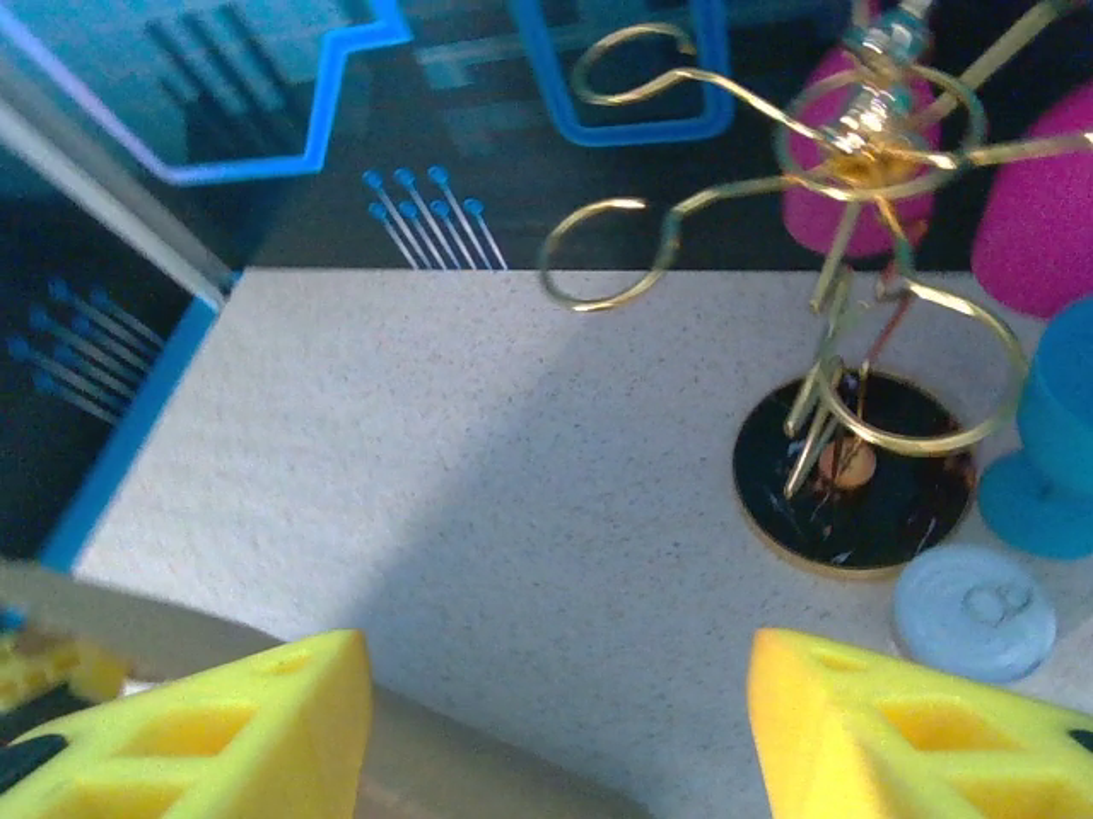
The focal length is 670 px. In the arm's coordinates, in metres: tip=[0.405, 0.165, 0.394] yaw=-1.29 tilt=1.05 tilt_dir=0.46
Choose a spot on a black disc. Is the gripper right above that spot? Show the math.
Black disc: pixel (863, 529)
Spot straight below the gripper: (745, 798)
Gap right in the picture: about 0.100 m
Gap up in the picture: about 0.150 m
Picture right, in the arm's axes = (cos(yaw), sin(yaw)) = (cos(-1.29), sin(-1.29)) = (0.277, -0.961)
Picture up, in the arm's axes = (-sin(yaw), cos(yaw)) = (0.961, 0.277)
Move = gap right * picture right + gap up * picture up = 0.100 * (0.277, -0.961) + 0.150 * (0.961, 0.277) = (0.172, -0.055) m
Goal = tip + move = (0.405, 0.165) + (0.172, -0.055) = (0.577, 0.110) m
Length of the move = sqrt(0.172^2 + (-0.055)^2) = 0.181 m
Lined up (within 0.02 m)? 0.181 >= 0.02, so no
